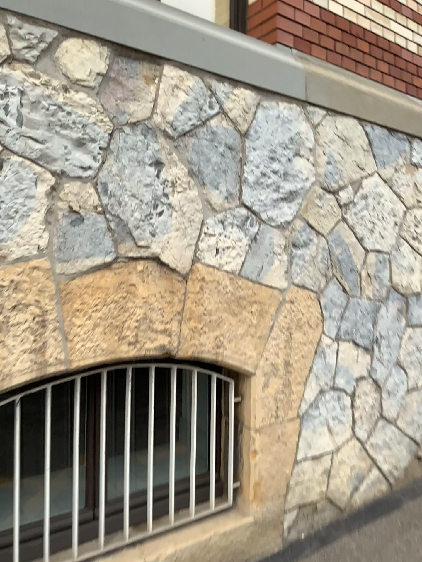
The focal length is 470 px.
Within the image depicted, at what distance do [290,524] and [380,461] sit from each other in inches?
29.6

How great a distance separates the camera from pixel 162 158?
6.16 ft

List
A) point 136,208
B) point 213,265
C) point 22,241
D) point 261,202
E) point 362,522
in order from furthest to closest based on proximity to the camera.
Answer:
1. point 362,522
2. point 261,202
3. point 213,265
4. point 136,208
5. point 22,241

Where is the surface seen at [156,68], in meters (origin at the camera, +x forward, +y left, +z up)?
(1.85, 0.21, 0.82)

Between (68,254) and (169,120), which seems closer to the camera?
(68,254)

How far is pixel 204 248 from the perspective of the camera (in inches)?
78.8

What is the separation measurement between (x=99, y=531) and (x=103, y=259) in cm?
111

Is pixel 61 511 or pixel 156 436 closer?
pixel 61 511

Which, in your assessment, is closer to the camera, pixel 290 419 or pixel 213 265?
pixel 213 265

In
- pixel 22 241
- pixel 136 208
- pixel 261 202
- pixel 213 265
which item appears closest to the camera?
pixel 22 241

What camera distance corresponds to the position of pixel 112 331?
1.76 meters

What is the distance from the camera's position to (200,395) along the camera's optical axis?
2135 millimetres

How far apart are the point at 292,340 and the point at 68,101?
1457mm

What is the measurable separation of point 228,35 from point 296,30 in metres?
0.57

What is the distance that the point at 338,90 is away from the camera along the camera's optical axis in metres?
2.50

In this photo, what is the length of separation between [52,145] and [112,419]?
4.34ft

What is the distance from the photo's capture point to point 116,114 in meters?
1.76

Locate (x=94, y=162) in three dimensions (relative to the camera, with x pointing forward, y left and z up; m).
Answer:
(1.72, 0.42, 0.41)

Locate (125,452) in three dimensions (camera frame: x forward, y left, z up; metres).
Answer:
(1.90, 0.34, -0.72)

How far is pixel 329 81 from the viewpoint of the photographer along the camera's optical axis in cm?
247

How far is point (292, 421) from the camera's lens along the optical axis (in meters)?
2.31

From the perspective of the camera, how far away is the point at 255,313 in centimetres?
216

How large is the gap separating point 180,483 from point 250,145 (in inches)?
62.9
